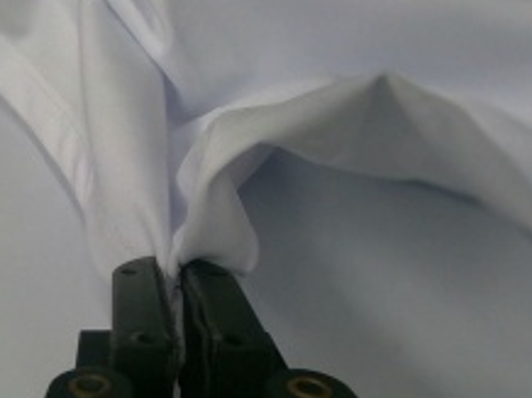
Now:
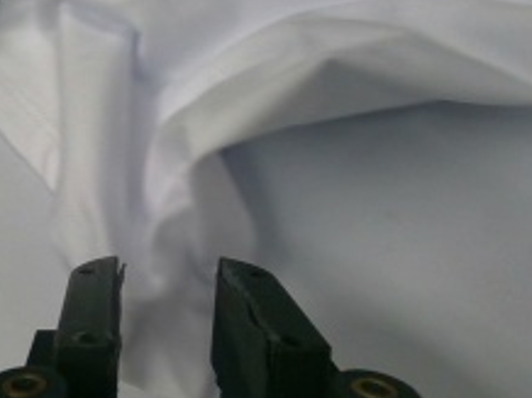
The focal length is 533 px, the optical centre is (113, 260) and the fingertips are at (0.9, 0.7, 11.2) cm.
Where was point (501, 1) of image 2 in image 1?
[530, 128]
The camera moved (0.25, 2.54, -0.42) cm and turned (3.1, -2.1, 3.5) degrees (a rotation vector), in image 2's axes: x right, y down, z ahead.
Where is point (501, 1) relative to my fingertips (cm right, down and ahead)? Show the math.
Same point in image 1: (530, 128)
Lens distortion: small
Corrected for the turn = (530, 128) rotated by (-3.1, 2.1, -3.5) degrees = (548, 129)
Parallax in y = 129 - 1 = 128 px
Pixels from centre = 129 - 260 = -131 px
Depth = (focal length · move down - pixels from centre · move ahead) / parallax = (533 · 2.54 - (-131) · (-0.42)) / 128 = (1353.82 - 55.02) / 128 = 1298.8 / 128 = 10.1 cm
Right of the camera = (x - centre x) · depth / focal length = (501 - 113) · 10.1 / 533 = 7.4 cm
Down from the camera = (y - centre y) · depth / focal length = (1 - 260) · 10.1 / 533 = -4.9 cm
Offset = (right, down, depth) - fingertips = (7.4, -4.9, 10.1) - (0.9, 0.7, 11.2) = (6.5, -5.6, -1.1) cm
If I closed now, would that point be between the fingertips? no
